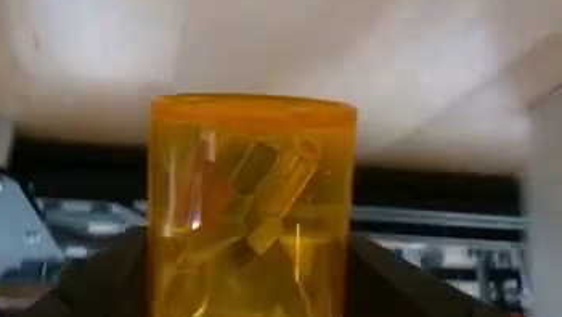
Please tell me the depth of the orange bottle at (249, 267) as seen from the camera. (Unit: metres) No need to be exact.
~0.08 m
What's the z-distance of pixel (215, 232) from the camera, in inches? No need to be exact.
~3 in
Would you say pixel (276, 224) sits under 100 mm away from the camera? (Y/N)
Y
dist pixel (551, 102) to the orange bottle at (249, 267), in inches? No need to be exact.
~6 in
